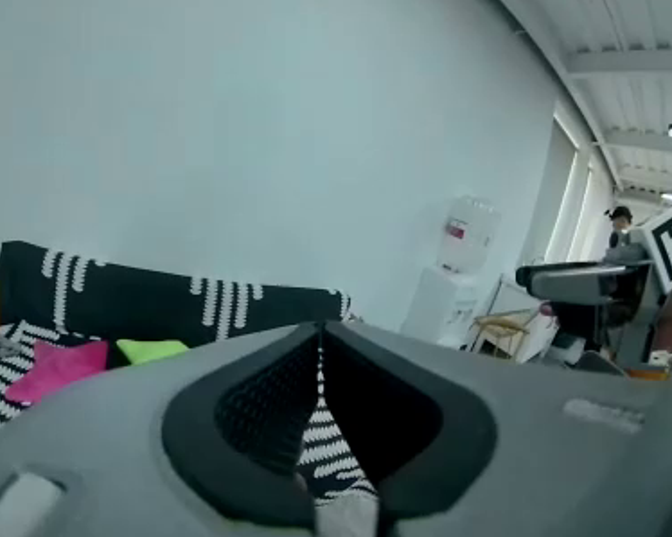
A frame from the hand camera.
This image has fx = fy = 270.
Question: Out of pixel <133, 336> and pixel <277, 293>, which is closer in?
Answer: pixel <133, 336>

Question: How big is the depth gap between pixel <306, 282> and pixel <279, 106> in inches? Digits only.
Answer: 17.0

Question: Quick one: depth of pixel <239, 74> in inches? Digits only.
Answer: 33.0

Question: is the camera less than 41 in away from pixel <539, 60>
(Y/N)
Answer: N

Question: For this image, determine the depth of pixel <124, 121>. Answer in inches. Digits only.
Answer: 28.9

